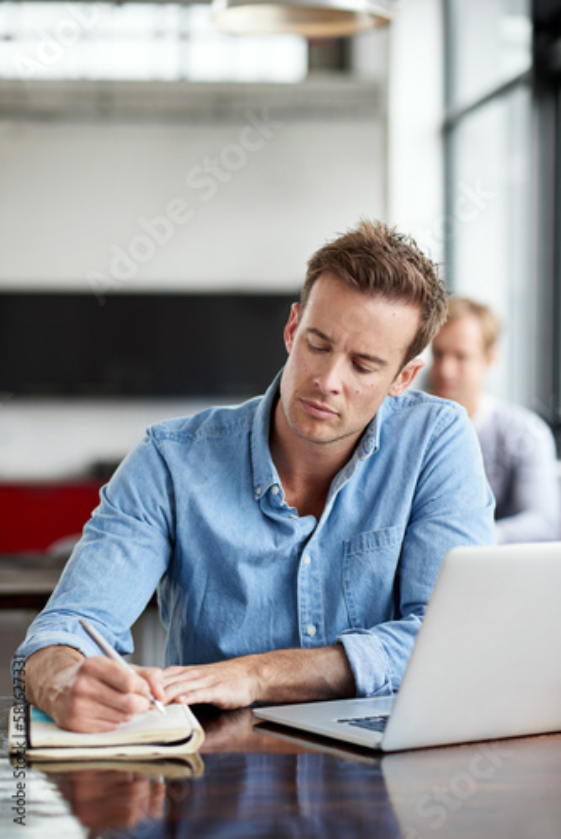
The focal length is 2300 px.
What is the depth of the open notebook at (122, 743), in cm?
225.8
